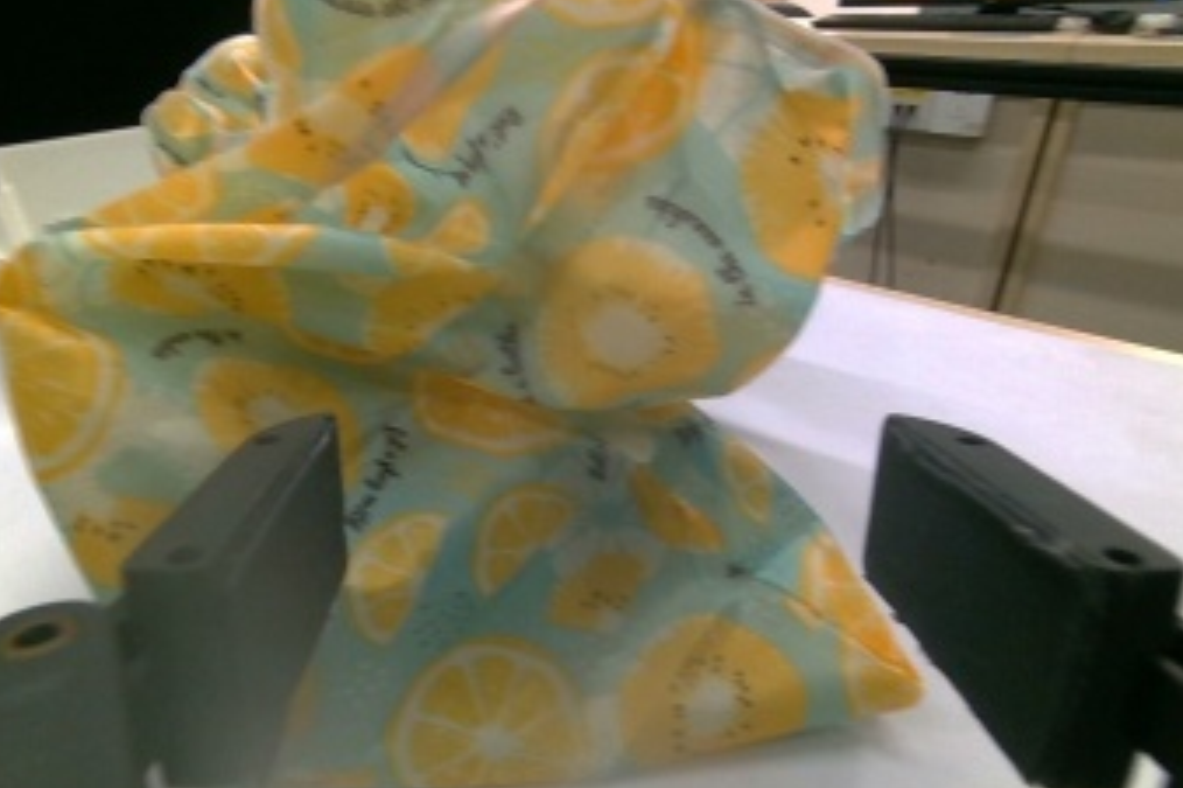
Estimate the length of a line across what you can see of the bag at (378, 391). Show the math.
Physical size ≈ 16.4 cm
Opposite edges: (12, 413), (763, 368)
Size in the image = √((763 - 12)² + (413 - 368)²) = 752 px
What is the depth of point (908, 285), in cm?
149.1
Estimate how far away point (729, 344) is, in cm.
16.8
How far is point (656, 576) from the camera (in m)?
0.21
